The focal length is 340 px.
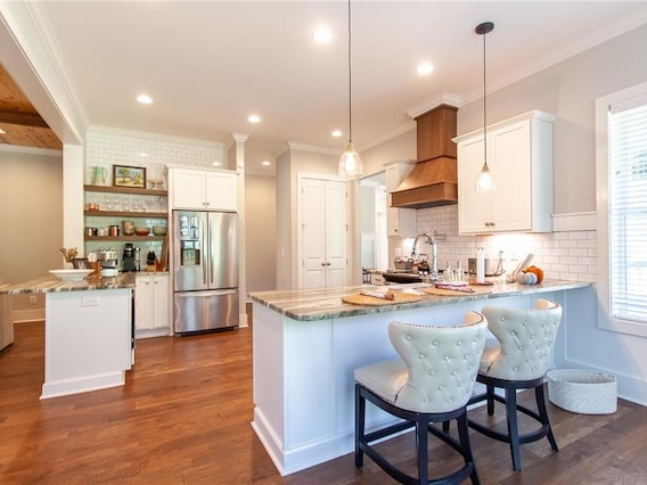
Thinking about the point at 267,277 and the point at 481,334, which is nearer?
the point at 481,334

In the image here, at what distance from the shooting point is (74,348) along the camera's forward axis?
293cm

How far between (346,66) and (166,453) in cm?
336

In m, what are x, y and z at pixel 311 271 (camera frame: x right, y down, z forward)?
(-0.19, 0.48, 5.63)

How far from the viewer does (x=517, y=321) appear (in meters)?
1.84

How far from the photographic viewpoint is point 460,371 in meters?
1.54

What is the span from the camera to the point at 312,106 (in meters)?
4.14

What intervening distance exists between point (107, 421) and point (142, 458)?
63 cm

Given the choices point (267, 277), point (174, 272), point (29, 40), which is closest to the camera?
point (29, 40)

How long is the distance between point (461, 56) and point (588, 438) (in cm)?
309

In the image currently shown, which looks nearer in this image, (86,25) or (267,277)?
(86,25)

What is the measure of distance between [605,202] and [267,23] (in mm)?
3041

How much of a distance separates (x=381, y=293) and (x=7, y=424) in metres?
2.74

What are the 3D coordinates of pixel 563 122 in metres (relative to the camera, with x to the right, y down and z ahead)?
(2.14, -1.07, 3.05)

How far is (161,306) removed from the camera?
4.74 meters

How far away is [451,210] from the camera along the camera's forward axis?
13.6 feet

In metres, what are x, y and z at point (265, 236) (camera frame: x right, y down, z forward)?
(-1.28, -0.14, 7.66)

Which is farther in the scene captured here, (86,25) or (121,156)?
(121,156)

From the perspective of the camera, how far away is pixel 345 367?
209cm

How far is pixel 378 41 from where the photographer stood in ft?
9.33

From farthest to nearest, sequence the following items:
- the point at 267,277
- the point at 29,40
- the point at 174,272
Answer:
the point at 267,277 > the point at 174,272 > the point at 29,40

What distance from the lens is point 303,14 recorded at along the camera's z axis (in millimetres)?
2528

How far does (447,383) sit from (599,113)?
2.70 metres
